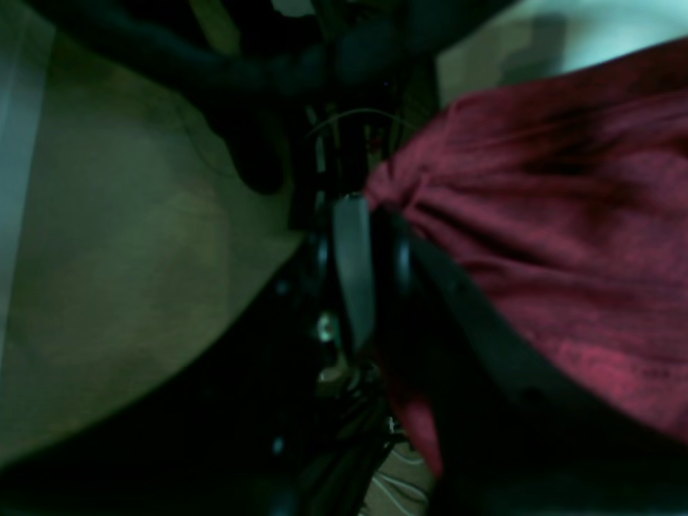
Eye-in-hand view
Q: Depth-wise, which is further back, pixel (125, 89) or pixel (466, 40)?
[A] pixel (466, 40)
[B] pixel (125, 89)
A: [B]
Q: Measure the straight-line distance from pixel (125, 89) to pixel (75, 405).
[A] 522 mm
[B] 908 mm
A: [B]
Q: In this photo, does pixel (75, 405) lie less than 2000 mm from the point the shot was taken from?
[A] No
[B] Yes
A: [B]
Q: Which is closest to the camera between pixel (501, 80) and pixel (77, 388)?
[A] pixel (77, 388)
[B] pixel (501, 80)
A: [B]
